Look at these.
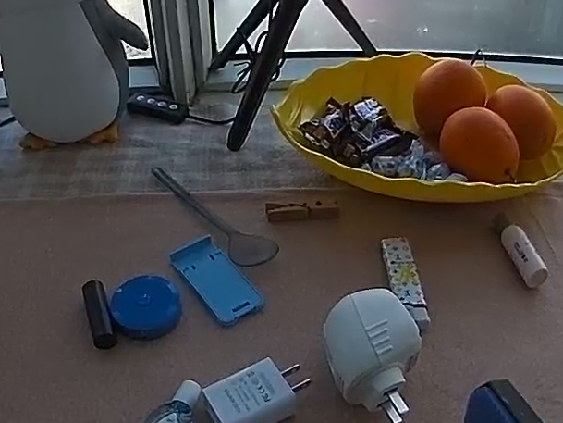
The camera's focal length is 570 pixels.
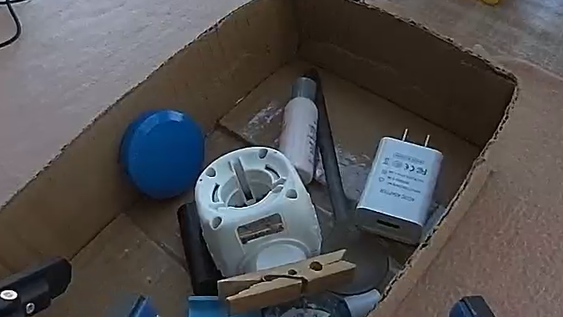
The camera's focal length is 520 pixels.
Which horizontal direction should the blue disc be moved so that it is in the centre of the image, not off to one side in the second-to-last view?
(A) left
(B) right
(B) right
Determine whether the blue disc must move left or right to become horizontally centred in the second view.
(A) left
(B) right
(B) right
